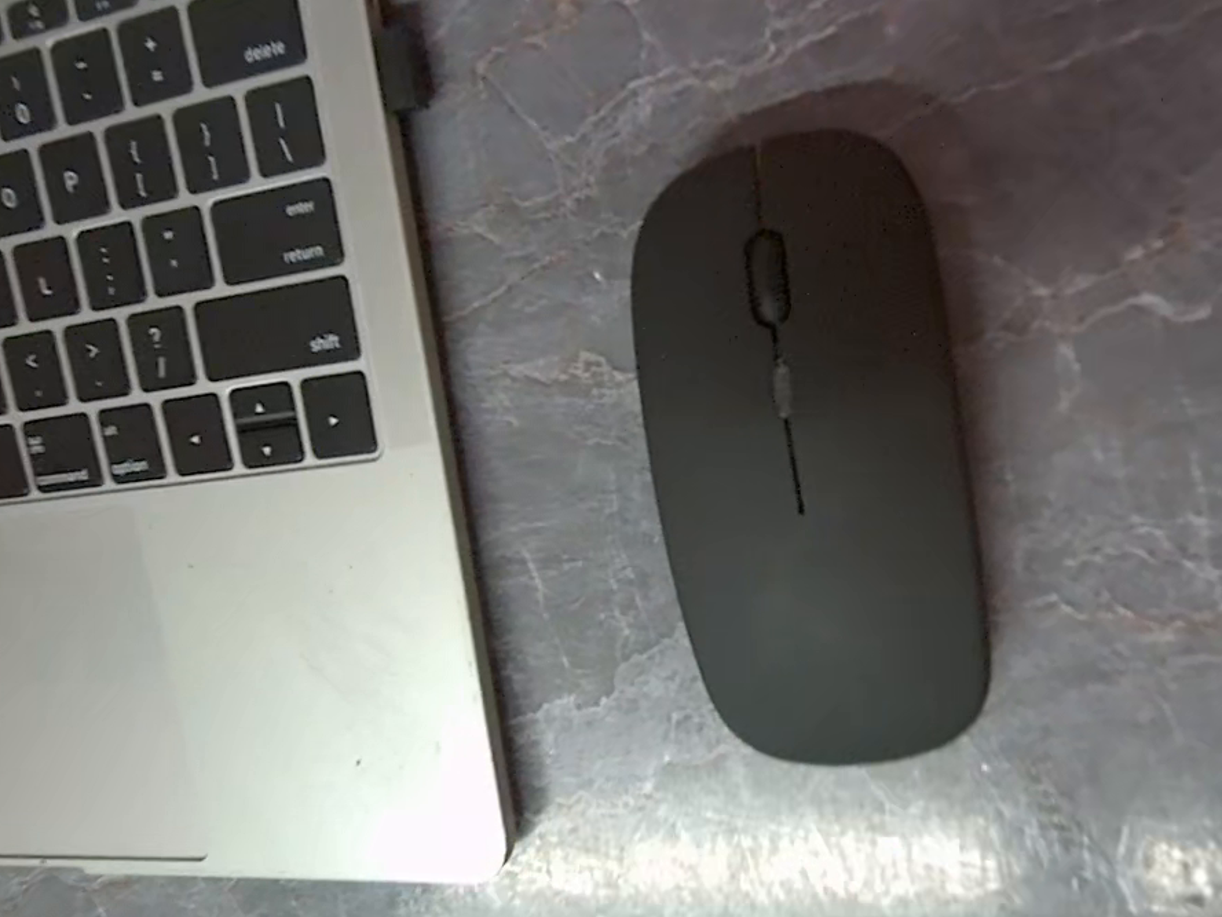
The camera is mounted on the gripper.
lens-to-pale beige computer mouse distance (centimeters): No pale beige computer mouse in view.
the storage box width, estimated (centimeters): Not in frame.
